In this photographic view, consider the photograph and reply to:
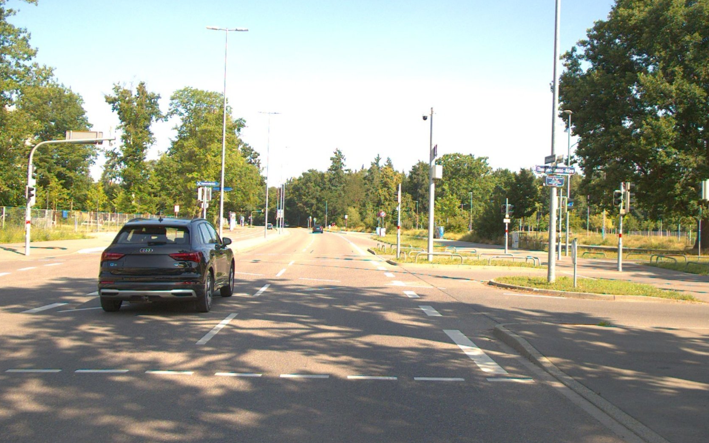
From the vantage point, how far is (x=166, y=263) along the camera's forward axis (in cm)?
1064

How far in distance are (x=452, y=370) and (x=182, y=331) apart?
4221mm

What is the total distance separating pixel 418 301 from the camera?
1388 cm

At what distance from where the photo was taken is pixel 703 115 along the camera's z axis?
44869 millimetres

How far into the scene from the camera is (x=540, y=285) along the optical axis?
56.2 ft

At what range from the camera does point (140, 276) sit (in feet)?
34.4

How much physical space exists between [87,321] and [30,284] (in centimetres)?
783

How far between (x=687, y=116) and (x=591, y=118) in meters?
6.00

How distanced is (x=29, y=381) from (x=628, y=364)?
20.3 ft

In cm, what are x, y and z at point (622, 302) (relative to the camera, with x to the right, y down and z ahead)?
(598, 172, 1527)

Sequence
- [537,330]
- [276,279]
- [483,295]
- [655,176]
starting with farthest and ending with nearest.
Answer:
[655,176], [276,279], [483,295], [537,330]

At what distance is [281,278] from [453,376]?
12.9 m

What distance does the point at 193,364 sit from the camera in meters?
7.37

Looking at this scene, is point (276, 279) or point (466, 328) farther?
point (276, 279)

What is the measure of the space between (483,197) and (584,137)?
45.4ft

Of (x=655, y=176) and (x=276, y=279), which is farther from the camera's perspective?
(x=655, y=176)

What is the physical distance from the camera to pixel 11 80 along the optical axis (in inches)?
1959

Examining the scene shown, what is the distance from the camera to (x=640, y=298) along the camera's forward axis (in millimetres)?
16147

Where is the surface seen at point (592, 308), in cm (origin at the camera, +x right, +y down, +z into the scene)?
(482, 168, 1390)

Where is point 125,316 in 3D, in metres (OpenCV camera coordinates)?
(-3.69, 1.46, 11.07)

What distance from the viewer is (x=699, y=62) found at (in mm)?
41978

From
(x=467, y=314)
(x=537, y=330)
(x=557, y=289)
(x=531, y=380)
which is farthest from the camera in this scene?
(x=557, y=289)
